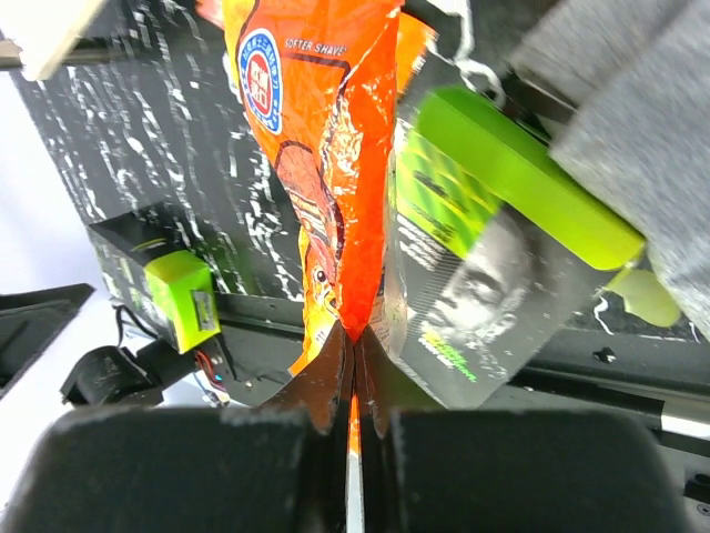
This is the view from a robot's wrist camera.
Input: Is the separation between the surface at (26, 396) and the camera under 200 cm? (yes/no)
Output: Yes
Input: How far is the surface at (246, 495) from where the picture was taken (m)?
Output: ~0.035 m
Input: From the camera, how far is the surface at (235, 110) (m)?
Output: ~0.332 m
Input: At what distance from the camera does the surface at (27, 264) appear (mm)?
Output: ~710 mm
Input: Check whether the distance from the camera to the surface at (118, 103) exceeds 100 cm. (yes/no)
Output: No
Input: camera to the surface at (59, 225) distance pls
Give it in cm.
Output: ~74.0 cm
